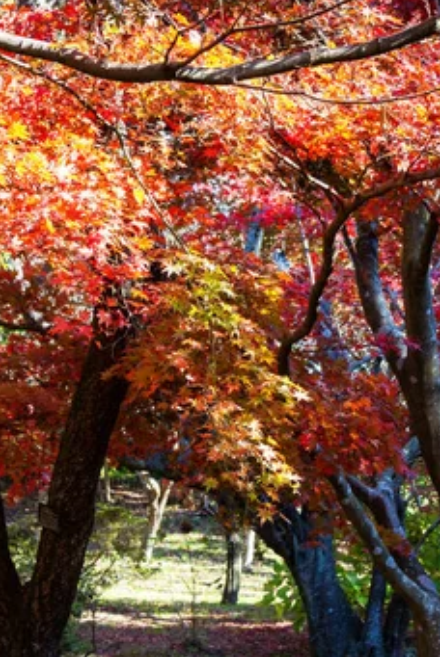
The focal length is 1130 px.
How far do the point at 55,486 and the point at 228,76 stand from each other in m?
3.74

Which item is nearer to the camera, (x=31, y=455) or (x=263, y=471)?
(x=263, y=471)

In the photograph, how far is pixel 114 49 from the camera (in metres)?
5.27

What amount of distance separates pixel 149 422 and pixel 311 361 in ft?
3.93

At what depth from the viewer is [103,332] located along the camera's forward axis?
6.68 metres

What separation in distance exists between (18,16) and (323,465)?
298 cm

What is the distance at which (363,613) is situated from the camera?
11452 millimetres

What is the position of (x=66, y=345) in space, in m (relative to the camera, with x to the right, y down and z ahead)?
(-1.04, 0.12, 7.65)

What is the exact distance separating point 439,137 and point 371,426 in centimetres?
195

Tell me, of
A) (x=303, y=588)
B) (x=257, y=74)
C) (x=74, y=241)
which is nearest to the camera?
(x=257, y=74)

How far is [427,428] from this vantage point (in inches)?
253

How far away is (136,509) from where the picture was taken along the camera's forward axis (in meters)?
22.3

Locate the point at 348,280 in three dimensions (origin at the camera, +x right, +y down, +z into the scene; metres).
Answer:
(1.11, -0.42, 9.81)

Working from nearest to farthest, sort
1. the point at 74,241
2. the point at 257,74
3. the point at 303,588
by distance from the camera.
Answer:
the point at 257,74 → the point at 74,241 → the point at 303,588

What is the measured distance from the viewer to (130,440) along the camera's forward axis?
774 cm

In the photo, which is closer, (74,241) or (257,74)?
(257,74)

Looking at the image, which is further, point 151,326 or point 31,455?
point 31,455

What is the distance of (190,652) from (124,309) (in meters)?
6.55

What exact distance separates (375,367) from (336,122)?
166 inches

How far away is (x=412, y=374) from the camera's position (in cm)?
643

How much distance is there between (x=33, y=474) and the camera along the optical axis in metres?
7.91

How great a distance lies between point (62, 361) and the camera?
25.4ft

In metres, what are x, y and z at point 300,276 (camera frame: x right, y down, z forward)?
(0.67, -0.43, 9.40)
